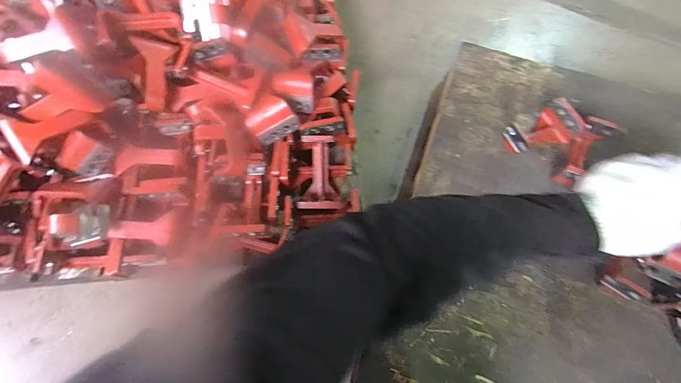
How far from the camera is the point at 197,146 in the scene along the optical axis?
0.76 metres

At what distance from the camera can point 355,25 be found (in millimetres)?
1121

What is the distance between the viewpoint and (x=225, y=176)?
28.42 inches

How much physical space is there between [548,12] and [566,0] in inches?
3.29

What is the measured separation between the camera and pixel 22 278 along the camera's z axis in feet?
2.43

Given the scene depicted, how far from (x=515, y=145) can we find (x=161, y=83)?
2.825 ft

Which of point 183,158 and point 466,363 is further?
point 183,158

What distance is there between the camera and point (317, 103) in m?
0.78

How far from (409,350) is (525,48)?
1061 millimetres

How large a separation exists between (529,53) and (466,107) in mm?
435

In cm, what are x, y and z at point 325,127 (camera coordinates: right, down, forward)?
(-3.6, -15.3, 76.5)

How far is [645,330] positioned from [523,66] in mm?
718

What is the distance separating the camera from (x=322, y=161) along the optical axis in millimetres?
786

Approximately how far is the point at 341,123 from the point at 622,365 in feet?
2.43

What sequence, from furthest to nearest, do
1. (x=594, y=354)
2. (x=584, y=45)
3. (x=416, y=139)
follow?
(x=584, y=45) > (x=416, y=139) > (x=594, y=354)

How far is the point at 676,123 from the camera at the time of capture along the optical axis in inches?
32.79

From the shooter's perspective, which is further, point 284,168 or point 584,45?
point 584,45

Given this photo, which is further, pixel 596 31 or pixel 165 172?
pixel 596 31

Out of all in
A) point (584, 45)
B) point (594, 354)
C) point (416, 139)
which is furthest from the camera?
point (584, 45)

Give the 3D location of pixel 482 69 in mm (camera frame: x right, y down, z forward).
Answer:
(408, -351, 919)

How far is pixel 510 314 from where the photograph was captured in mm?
690

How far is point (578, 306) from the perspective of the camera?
0.69 metres

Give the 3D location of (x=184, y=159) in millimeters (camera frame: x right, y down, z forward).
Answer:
(-377, -78, 773)
